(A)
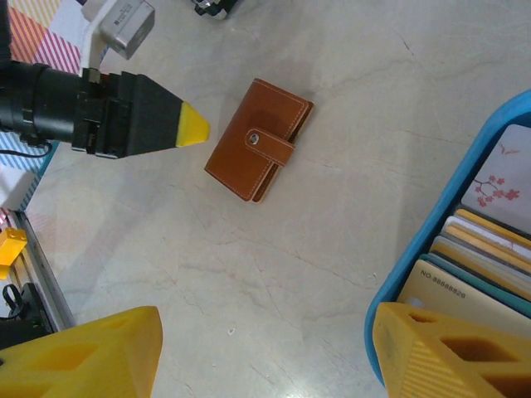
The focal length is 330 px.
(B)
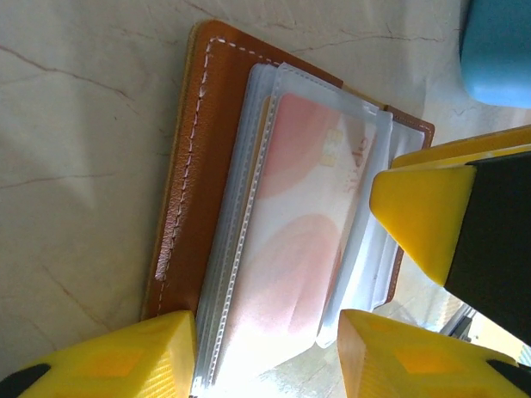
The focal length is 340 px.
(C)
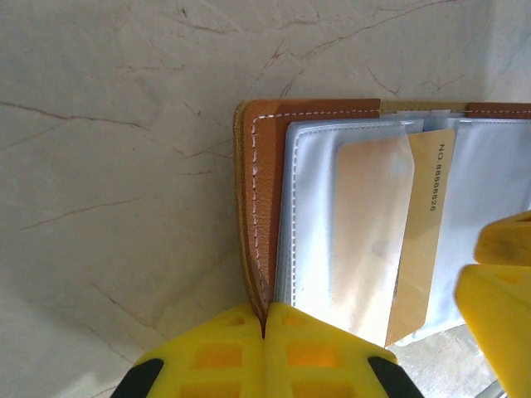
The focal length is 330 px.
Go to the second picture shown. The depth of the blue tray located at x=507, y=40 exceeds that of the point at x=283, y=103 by 89 millimetres.
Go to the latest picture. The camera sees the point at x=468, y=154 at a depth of 122 millimetres.
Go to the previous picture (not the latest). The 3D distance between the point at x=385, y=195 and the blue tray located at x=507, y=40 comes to 130 millimetres.
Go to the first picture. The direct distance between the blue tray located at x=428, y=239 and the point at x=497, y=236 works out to 34 millimetres.
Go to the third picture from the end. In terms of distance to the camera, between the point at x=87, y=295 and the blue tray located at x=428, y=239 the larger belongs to the point at x=87, y=295.
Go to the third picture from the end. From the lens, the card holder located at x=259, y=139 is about 294 millimetres away.
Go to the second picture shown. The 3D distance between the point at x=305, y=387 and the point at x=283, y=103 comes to 145 millimetres.
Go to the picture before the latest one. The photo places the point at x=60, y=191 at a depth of 64 millimetres.
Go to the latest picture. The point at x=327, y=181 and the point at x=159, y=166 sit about 43 millimetres from each other.
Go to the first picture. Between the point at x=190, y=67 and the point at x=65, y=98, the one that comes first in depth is the point at x=65, y=98.
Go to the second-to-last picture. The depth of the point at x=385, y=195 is 113 millimetres.
